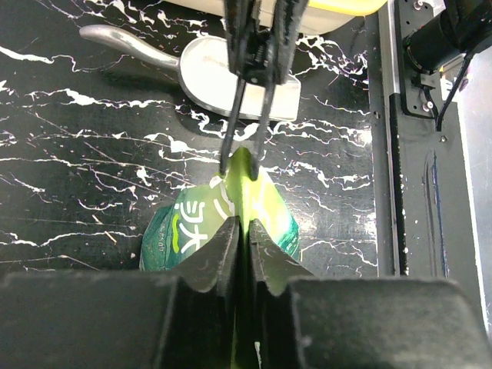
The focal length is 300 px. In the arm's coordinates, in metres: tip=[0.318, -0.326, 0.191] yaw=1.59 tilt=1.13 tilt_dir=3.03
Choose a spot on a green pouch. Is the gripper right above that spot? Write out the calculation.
Green pouch: at (181, 227)
Where the gripper would land: (243, 226)
Error right in the image: about -0.028 m
Error up in the image: about 0.003 m
Image right, in the arm's axes = (cos(yaw), sin(yaw)) = (cos(1.59), sin(1.59)) = (-0.019, 1.000)
Image up, in the arm's axes = (-sin(yaw), cos(yaw)) = (-1.000, -0.019)
Move = error right * image right + error up * image up = -0.028 * (-0.019, 1.000) + 0.003 * (-1.000, -0.019) = (-0.002, -0.028) m
Target = tip + move = (0.318, -0.326) + (-0.002, -0.028) = (0.316, -0.354) m
Distance to move = sqrt((-0.002)^2 + (-0.028)^2) = 0.028 m
Lined up (within 0.02 m)? 0.028 >= 0.02, so no
